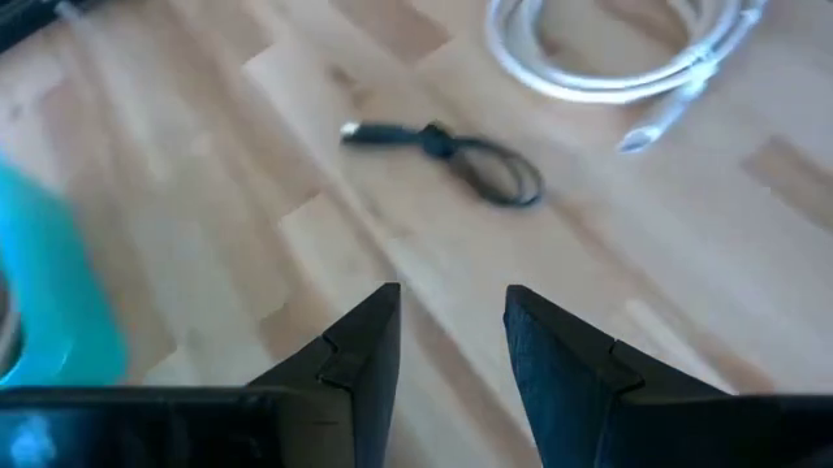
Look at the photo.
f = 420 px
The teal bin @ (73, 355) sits 0.22 m from the gripper's fingertips.
